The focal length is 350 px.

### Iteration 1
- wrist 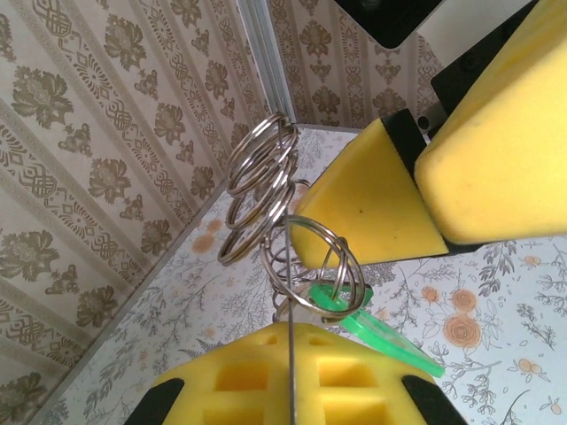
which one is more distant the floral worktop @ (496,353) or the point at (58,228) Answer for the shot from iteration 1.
the point at (58,228)


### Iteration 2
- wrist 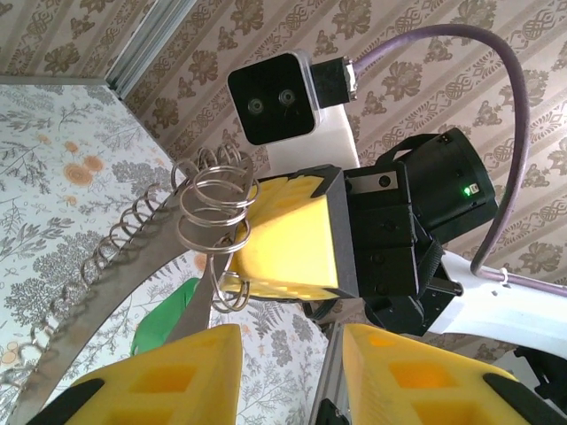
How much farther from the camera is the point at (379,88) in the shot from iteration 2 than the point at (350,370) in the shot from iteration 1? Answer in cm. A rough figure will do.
55 cm


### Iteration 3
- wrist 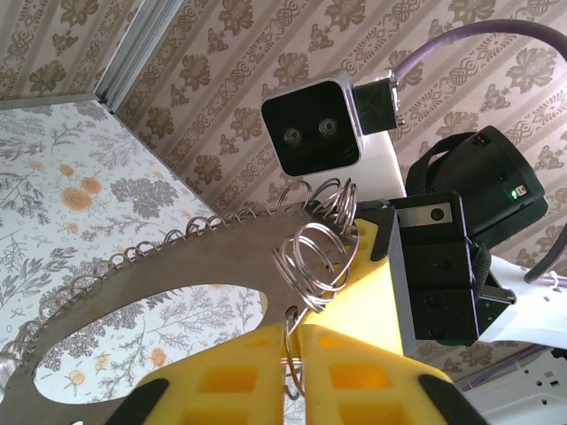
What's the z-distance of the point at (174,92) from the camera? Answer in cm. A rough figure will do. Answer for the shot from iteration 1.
57 cm

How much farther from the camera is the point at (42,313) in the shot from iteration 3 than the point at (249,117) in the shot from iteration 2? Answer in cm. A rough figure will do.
18 cm

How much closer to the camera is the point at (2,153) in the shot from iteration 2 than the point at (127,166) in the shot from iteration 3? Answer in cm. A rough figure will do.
16 cm

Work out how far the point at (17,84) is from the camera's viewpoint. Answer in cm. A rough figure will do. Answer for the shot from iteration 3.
54 cm

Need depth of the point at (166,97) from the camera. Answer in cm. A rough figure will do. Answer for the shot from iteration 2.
74 cm

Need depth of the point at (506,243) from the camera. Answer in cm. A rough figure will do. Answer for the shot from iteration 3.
65 cm

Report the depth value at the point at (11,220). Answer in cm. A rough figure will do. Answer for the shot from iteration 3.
41 cm

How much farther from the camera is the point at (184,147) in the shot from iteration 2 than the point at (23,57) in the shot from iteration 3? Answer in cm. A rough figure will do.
27 cm

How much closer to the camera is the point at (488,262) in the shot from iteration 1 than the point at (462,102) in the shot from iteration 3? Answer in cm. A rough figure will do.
13 cm

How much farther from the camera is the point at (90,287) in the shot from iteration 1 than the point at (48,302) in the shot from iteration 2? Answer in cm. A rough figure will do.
13 cm

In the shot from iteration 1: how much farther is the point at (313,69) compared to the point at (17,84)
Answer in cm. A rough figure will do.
34 cm

